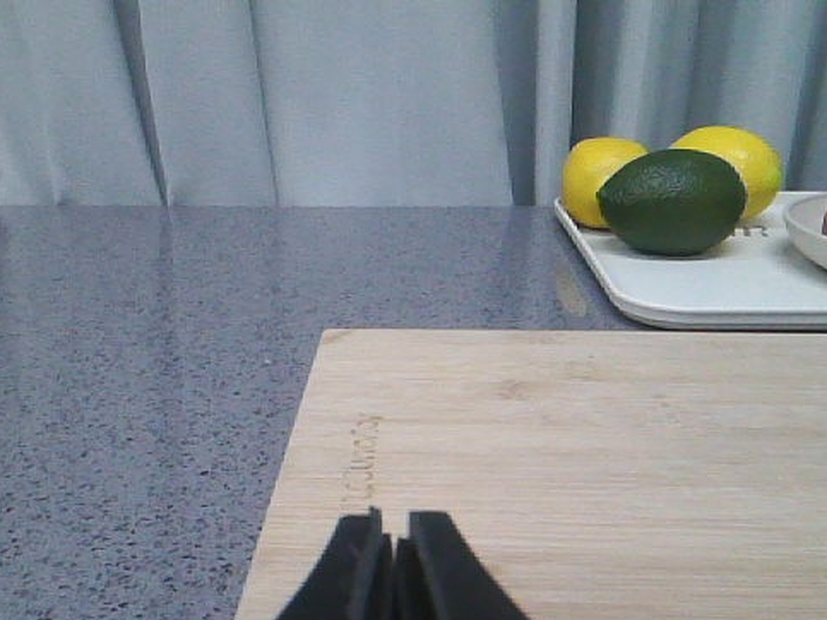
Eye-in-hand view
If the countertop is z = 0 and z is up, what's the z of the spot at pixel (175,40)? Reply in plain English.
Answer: Its height is 124 millimeters.
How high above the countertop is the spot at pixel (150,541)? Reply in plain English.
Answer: Its height is 0 millimeters.
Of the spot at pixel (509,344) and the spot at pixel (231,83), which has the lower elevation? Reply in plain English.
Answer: It's the spot at pixel (509,344).
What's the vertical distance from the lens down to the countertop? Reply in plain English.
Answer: It's 154 millimeters up.
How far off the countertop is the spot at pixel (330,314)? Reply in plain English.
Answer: Its height is 0 millimeters.
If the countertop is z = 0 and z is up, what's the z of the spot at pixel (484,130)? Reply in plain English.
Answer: Its height is 58 millimeters.
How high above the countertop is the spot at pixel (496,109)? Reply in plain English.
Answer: Its height is 74 millimeters.
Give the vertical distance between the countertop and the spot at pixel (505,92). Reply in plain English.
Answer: Its height is 85 millimeters.
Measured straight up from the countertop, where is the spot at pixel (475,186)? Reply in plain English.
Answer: Its height is 15 millimeters.
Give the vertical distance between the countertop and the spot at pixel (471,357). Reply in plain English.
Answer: Its height is 15 millimeters.
